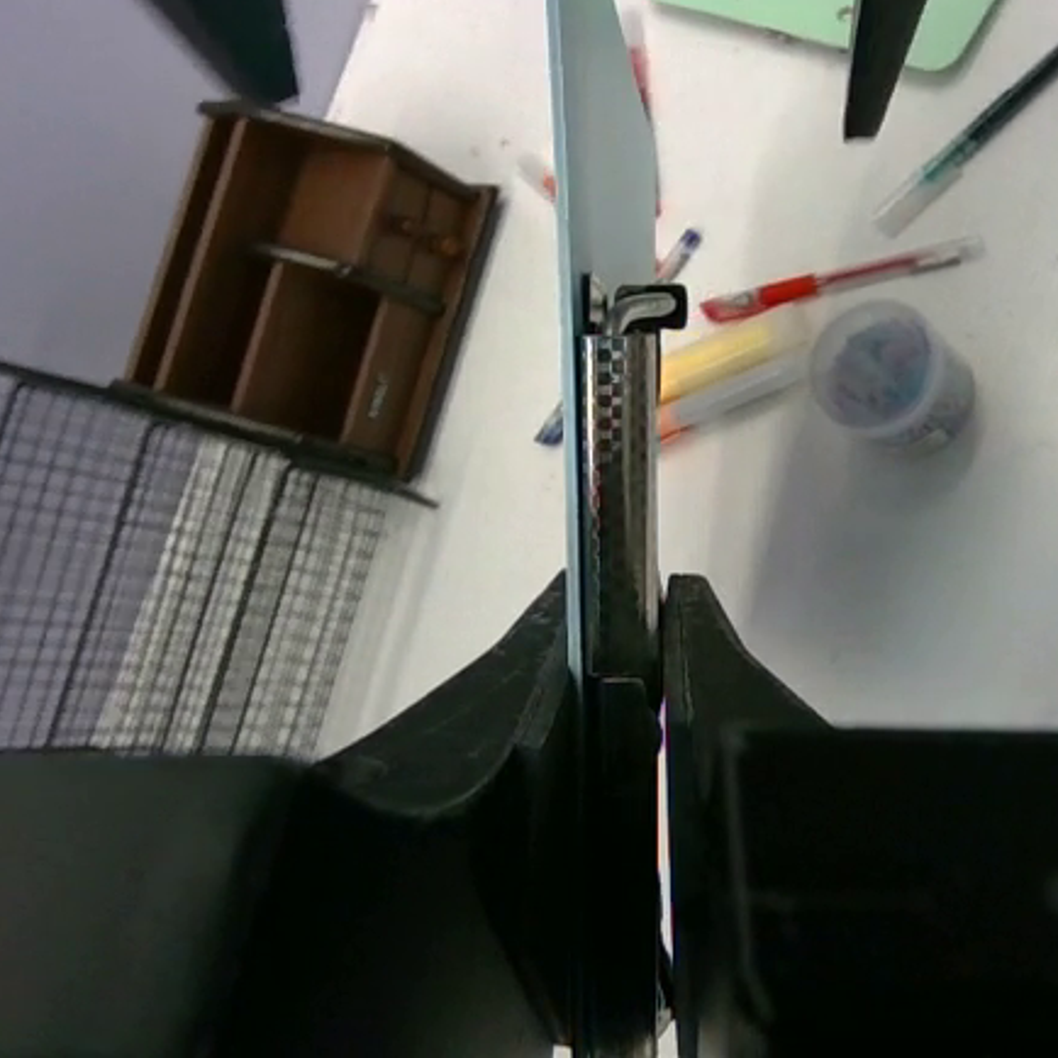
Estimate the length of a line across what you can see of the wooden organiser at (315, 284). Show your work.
Real span ~ 18.3 cm
Opposite edges: (168, 239), (462, 329)
Span in pixels = sqrt((462 - 168)**2 + (329 - 239)**2) = 307 px
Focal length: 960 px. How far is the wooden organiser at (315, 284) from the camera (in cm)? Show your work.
Depth = focal length * real span / span in pixels = 960 * 18.3 / 307 = 57.2 cm
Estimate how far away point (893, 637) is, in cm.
43.2
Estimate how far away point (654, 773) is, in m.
0.11
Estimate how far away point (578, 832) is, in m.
0.11
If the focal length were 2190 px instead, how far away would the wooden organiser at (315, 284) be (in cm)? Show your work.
Depth = focal length * real span / span in pixels = 2190 * 18.3 / 307 = 130.5 cm
